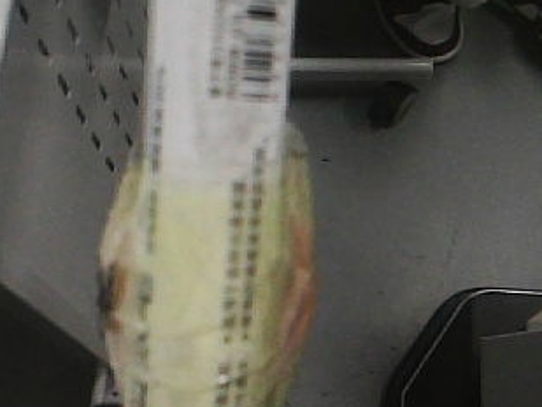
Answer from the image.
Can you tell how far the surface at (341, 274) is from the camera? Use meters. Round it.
1.12 m.
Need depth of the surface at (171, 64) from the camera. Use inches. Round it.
4 in.
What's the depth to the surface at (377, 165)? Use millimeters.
1181 mm.
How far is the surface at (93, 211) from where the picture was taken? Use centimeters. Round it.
60 cm.
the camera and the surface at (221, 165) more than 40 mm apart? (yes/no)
Yes.
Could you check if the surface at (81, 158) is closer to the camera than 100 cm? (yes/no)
Yes.
